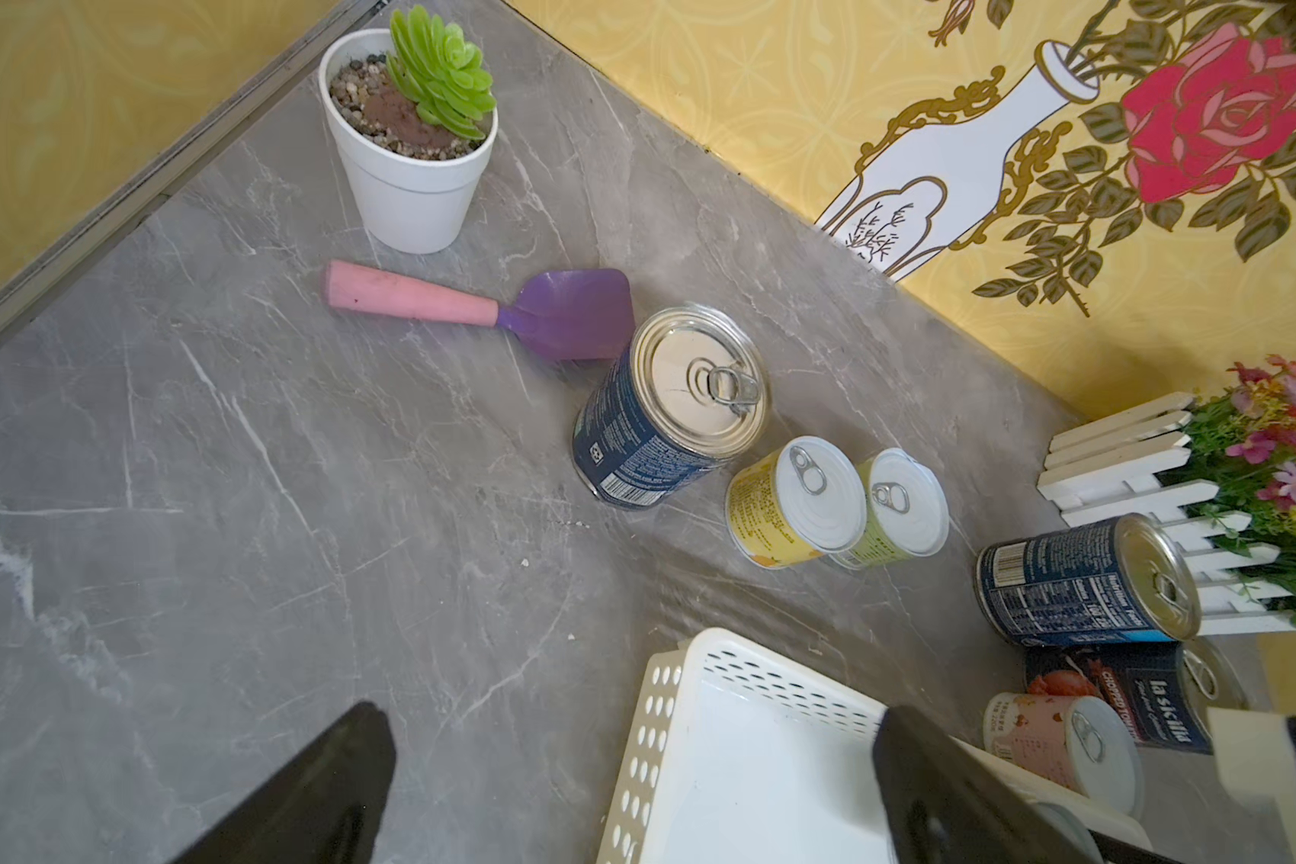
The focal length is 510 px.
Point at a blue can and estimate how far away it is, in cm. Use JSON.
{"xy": [1096, 582], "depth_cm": 37.3}
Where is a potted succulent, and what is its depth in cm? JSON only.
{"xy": [405, 78], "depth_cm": 26.5}
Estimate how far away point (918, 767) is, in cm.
8.1
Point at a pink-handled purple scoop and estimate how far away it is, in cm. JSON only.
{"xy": [568, 316], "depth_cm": 37.0}
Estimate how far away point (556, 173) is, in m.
0.429
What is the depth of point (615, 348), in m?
0.372
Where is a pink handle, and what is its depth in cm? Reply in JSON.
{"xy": [370, 290], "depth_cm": 30.0}
